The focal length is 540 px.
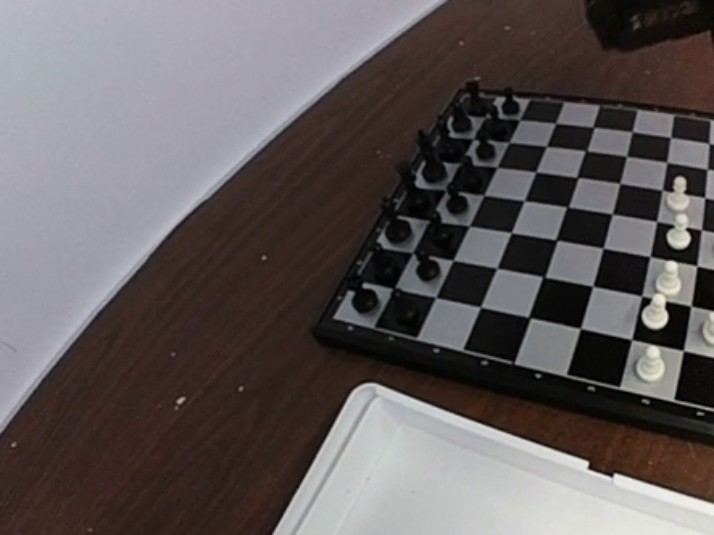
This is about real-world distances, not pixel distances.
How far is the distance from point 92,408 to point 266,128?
0.35 metres

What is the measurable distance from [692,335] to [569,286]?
83 mm

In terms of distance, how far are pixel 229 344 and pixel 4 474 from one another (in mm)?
276

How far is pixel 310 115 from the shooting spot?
586mm

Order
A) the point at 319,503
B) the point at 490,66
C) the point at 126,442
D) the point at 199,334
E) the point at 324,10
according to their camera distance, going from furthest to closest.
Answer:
the point at 324,10 > the point at 490,66 > the point at 199,334 > the point at 126,442 > the point at 319,503

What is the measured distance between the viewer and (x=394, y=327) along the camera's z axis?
1.142ft

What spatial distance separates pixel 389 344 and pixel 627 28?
230 millimetres

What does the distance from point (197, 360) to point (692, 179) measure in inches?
15.74

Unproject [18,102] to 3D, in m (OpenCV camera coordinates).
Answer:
(-0.307, -0.150, 0.413)

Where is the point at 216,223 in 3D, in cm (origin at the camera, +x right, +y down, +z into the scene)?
(-13.7, -4.4, 52.0)

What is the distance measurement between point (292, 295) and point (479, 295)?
152 mm

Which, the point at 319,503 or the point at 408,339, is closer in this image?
the point at 319,503

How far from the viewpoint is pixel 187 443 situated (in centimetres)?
36.8

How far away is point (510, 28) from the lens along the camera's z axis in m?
0.58

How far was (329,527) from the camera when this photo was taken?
0.28 m

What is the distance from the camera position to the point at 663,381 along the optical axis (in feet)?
0.85

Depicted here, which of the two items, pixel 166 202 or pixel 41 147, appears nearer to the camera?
pixel 41 147

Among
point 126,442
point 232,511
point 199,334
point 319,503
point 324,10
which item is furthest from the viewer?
point 324,10

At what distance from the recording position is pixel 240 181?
21.70 inches

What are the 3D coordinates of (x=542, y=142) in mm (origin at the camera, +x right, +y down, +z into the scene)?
(146, -102, 409)

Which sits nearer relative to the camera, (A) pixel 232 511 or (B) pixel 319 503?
(B) pixel 319 503

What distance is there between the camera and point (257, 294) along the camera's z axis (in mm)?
436

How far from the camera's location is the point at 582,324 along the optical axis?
300mm
